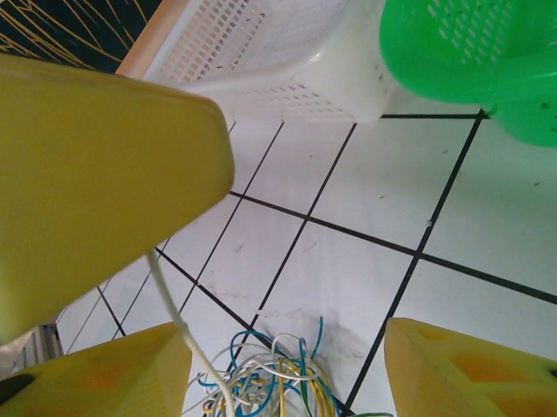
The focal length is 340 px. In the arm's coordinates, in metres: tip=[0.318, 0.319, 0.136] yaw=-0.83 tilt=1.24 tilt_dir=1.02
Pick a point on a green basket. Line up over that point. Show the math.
Green basket: at (484, 52)
Where the gripper would land: (443, 401)
Gap right in the image ~ 0.091 m
Gap up in the image ~ 0.169 m
Image right, in the arm's axes = (cos(yaw), sin(yaw)) = (cos(-0.83), sin(-0.83)) = (0.675, -0.738)
Image up, in the arm's axes = (-sin(yaw), cos(yaw)) = (0.738, 0.675)
Move = gap right * image right + gap up * image up = 0.091 * (0.675, -0.738) + 0.169 * (0.738, 0.675) = (0.186, 0.047) m
Goal = tip + move = (0.318, 0.319) + (0.186, 0.047) = (0.504, 0.366) m
Length of the move = sqrt(0.186**2 + 0.047**2) = 0.192 m
Lined up before moving (within 0.02 m)? 0.192 >= 0.02, so no
